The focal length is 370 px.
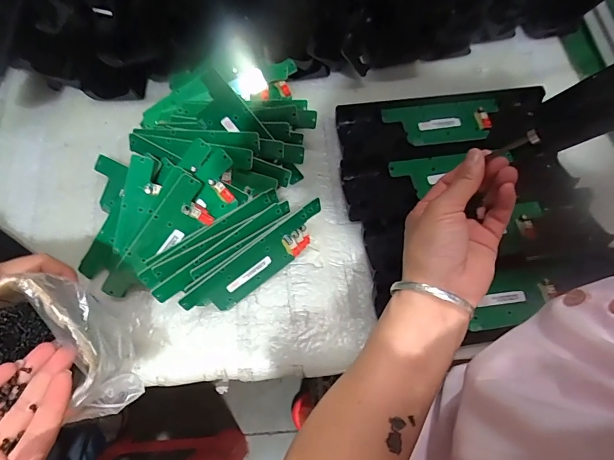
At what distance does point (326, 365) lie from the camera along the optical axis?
13.49 inches

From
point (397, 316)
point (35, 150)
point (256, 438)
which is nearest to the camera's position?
point (397, 316)

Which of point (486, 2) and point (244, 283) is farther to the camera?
point (486, 2)

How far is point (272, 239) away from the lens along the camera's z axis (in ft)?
1.119

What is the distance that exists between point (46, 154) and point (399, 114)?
0.414 metres

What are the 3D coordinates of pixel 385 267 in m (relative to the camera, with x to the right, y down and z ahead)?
(0.077, 0.038, 0.374)

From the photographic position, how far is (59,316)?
0.716ft

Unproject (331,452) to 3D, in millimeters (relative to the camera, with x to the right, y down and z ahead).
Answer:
(16, 153, 245)

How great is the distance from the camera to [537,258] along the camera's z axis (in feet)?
1.290

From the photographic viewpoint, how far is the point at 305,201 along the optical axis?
1.359 feet

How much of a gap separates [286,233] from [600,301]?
0.232 meters

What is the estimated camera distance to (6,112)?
42.9cm

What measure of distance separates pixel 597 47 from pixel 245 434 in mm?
1102

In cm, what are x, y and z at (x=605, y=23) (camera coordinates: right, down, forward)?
(37.8, -26.1, 52.1)

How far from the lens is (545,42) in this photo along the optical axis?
0.540 meters

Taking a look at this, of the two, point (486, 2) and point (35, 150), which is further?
point (486, 2)

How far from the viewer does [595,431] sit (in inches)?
5.70

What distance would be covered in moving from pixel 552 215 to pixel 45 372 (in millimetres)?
470

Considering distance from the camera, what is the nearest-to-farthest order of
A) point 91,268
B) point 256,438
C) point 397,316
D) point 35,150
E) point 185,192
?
point 397,316 < point 185,192 < point 91,268 < point 35,150 < point 256,438

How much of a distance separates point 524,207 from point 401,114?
0.170 metres

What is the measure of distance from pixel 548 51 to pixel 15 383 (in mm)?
681

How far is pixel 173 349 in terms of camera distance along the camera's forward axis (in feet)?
1.110

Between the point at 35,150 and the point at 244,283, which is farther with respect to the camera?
the point at 35,150
